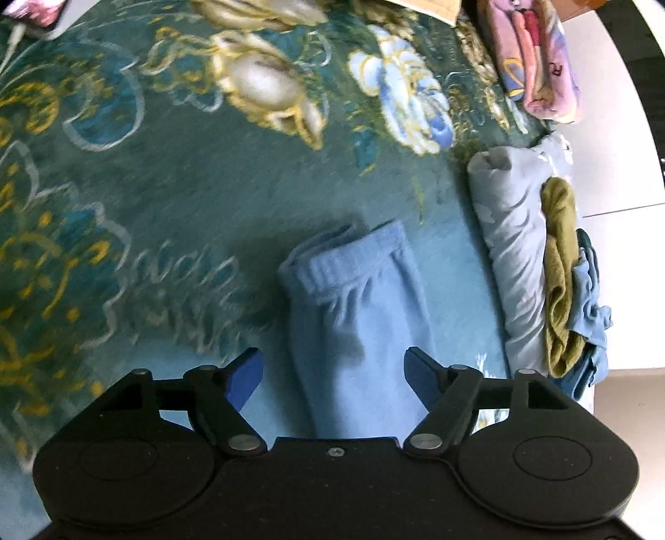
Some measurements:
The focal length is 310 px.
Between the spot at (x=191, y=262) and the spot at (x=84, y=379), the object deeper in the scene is the spot at (x=191, y=262).
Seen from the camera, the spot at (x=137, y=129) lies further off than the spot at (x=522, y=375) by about 6.5 centimetres.
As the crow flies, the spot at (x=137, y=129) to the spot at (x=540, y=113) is 93.1 centimetres.
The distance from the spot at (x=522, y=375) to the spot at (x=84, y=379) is 20.5 centimetres.
